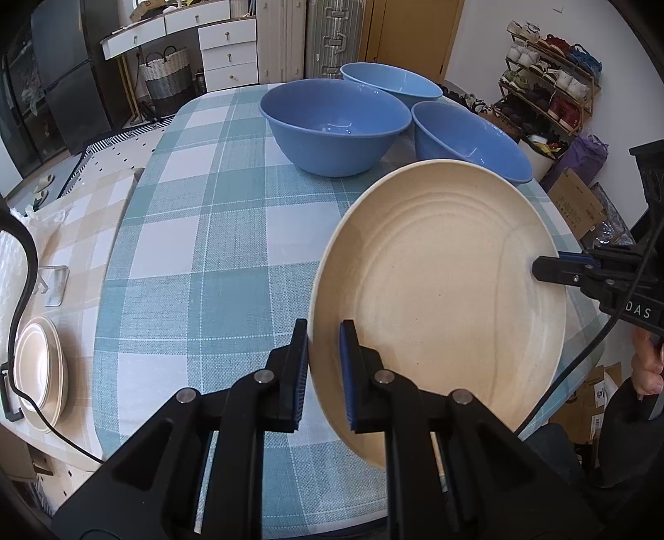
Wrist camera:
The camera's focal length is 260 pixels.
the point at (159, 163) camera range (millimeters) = 367
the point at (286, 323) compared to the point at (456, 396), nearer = point at (456, 396)
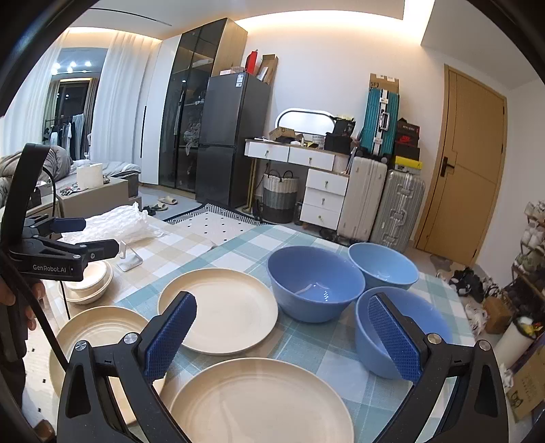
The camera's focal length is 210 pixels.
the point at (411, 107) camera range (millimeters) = 1730
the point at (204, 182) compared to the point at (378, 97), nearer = point at (378, 97)
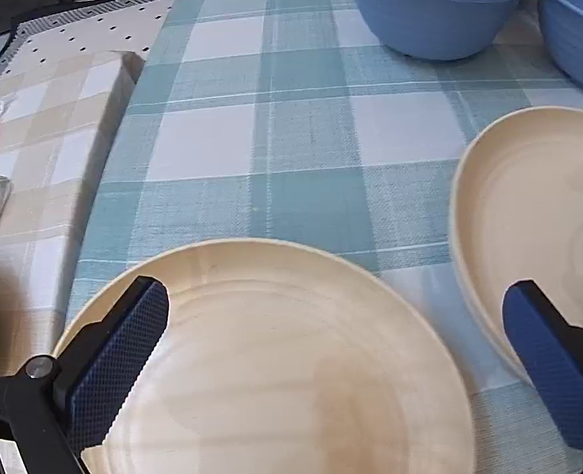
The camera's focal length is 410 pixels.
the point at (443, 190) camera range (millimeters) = 293
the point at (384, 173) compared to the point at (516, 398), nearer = point at (516, 398)
